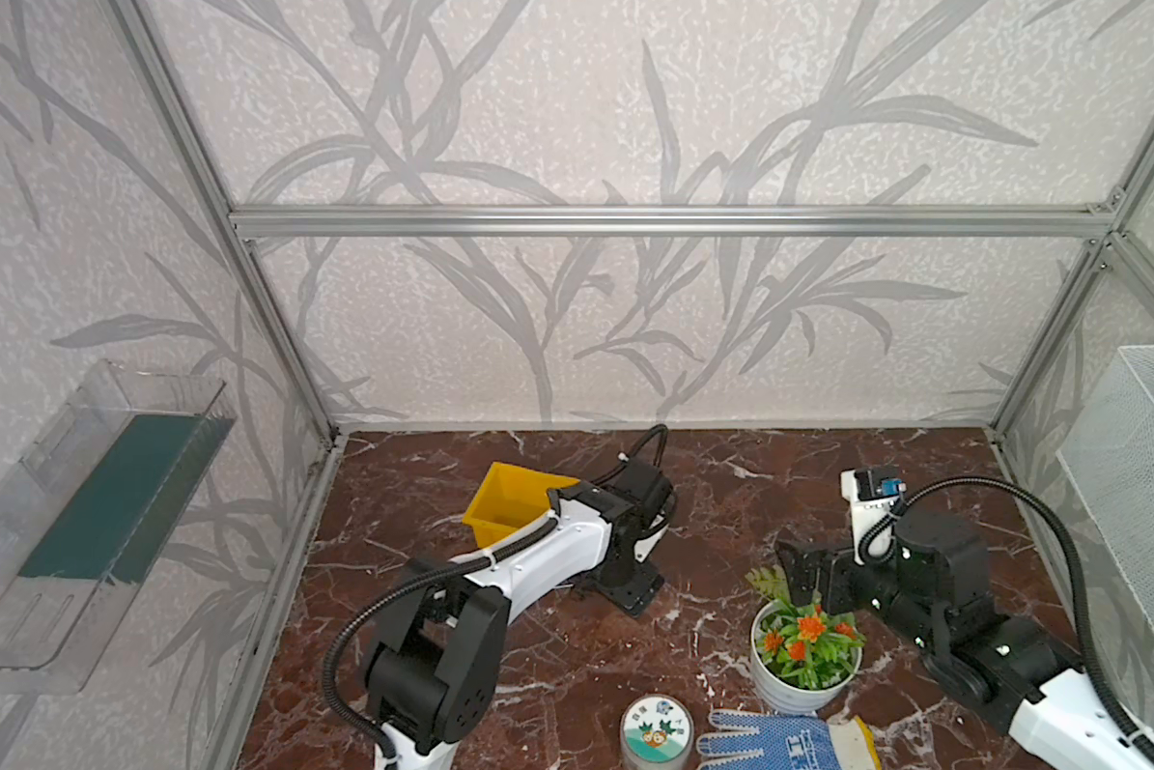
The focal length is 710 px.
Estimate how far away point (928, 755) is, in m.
0.881
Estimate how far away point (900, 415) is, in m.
1.281
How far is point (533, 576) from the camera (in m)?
0.610
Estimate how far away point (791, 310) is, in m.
1.108
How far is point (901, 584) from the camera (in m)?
0.607
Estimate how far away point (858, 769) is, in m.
0.864
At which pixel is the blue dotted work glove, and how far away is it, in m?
(772, 758), 0.874 m
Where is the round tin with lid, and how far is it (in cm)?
(657, 728), 81.1 cm
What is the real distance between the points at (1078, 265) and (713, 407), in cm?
58.0
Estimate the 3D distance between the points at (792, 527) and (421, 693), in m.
0.703
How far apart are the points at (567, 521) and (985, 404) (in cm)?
90.7
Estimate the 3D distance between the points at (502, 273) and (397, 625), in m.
0.654
